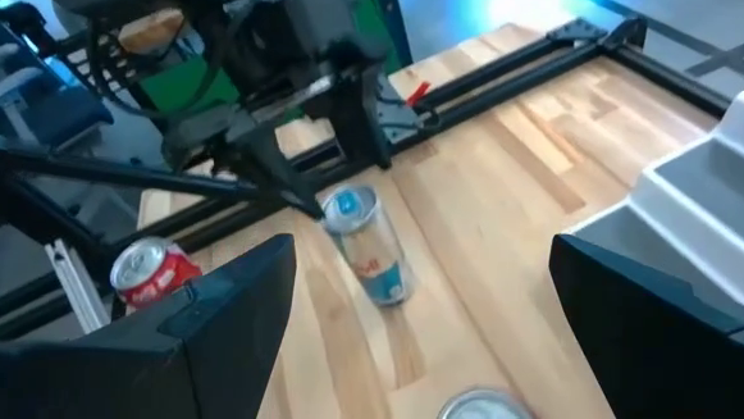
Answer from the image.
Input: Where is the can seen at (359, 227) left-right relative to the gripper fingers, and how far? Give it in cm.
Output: For the can seen at (359, 227): 4 centimetres to the left.
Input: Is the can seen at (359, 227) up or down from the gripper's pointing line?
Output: In the tool frame, the vertical direction toward the can seen at (359, 227) is down.
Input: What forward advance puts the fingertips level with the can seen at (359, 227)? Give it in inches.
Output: 8 inches or so.
